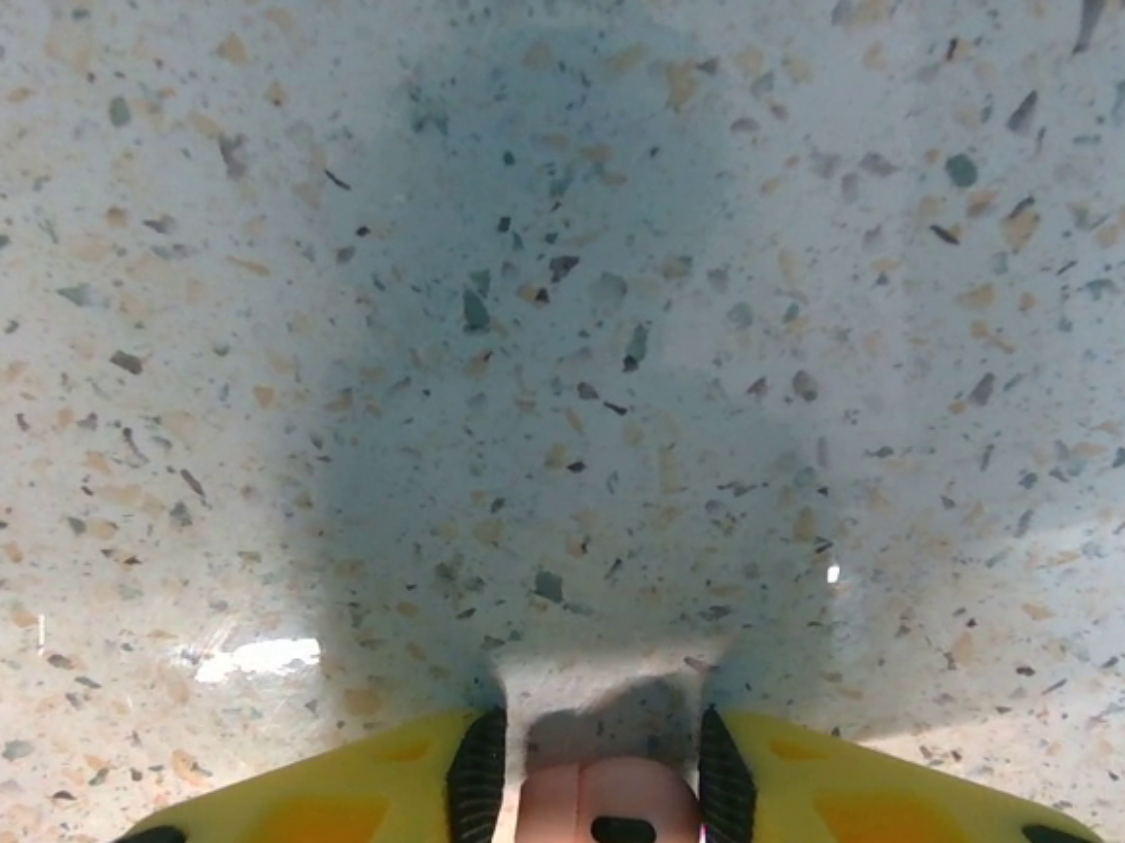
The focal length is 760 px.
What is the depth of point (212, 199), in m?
0.069
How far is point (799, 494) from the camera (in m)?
0.082
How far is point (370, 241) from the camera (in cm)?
7.1
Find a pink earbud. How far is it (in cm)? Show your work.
Location: (614, 818)
Edges: (515, 841), (698, 841)
Size in pixels = 698 − 515 = 183 px
Real size ≈ 2.1 cm
Depth = focal length × real size / size in pixels = 760 × 2.1 / 183 = 8.7 cm
